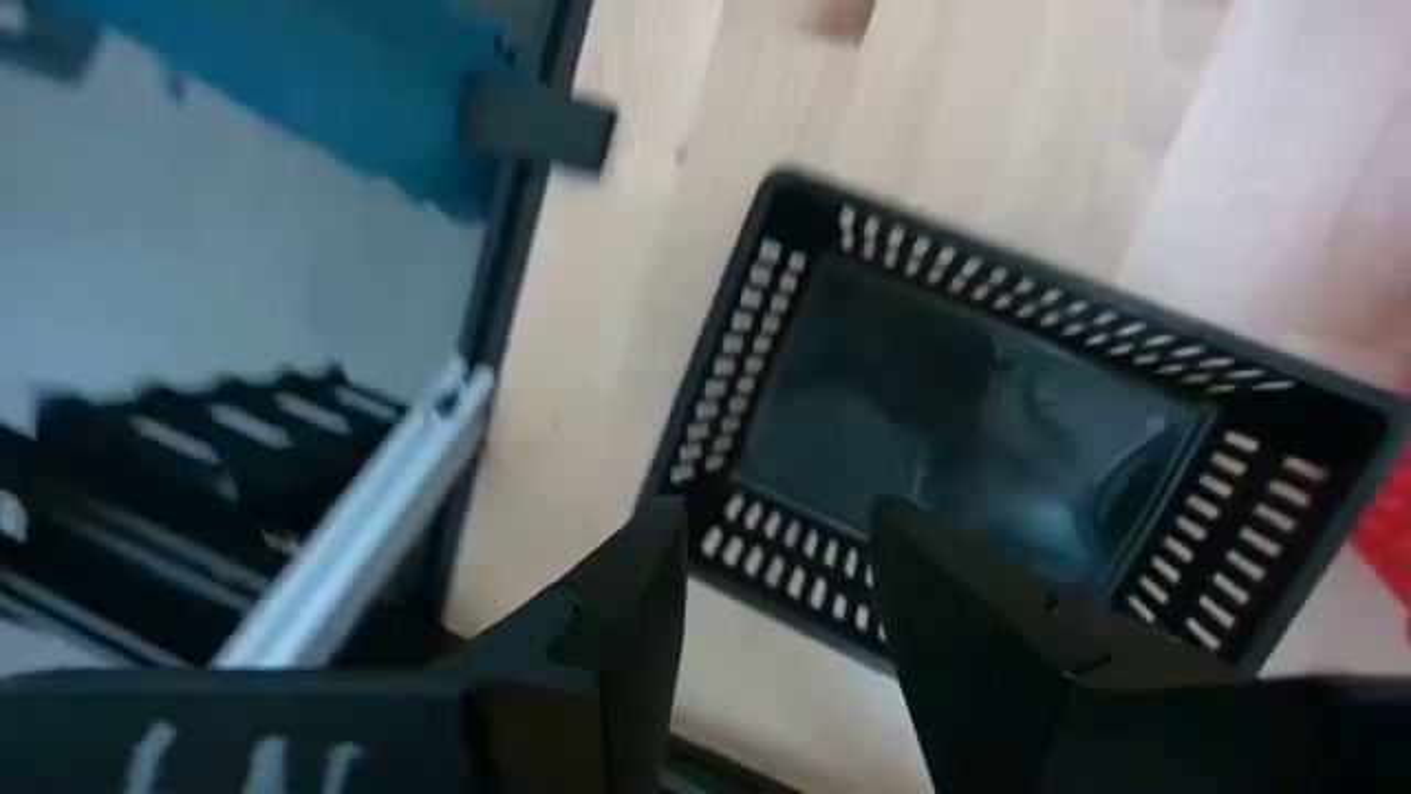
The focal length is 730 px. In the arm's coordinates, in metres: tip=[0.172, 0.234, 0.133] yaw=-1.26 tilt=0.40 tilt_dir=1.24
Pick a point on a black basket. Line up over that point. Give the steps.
Black basket: pixel (922, 367)
Spot straight below the gripper: (878, 412)
Gap right in the image ~ 0.013 m
Gap up in the image ~ 0.015 m
Image right, in the arm's axes = (cos(yaw), sin(yaw)) = (cos(-1.26), sin(-1.26)) = (0.306, -0.952)
Image up, in the arm's axes = (-sin(yaw), cos(yaw)) = (0.952, 0.306)
Move = gap right * image right + gap up * image up = 0.013 * (0.306, -0.952) + 0.015 * (0.952, 0.306) = (0.018, -0.008) m
Goal = tip + move = (0.172, 0.234) + (0.018, -0.008) = (0.190, 0.226) m
Length of the move = sqrt(0.018**2 + (-0.008)**2) = 0.01970 m
Already lined up (within 0.02 m)? 0.01970 < 0.02, so yes
